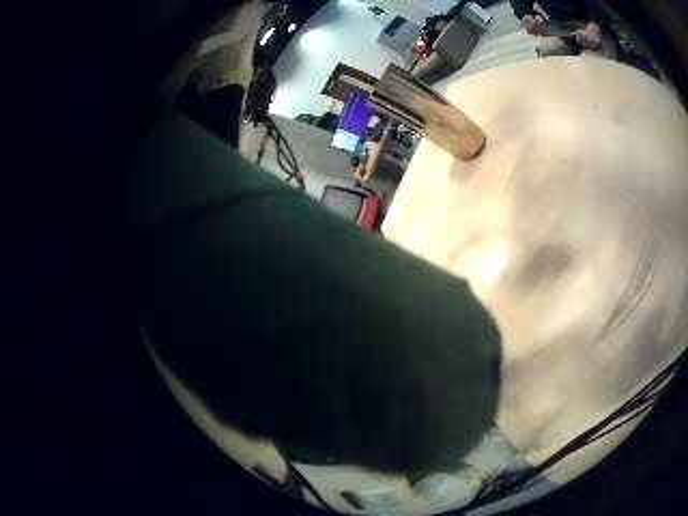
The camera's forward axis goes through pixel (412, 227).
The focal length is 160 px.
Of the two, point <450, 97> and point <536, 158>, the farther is point <450, 97>.
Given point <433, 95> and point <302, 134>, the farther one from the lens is point <302, 134>.
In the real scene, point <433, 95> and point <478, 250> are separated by 0.322 meters, point to point.
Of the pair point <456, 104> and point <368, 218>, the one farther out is point <368, 218>.
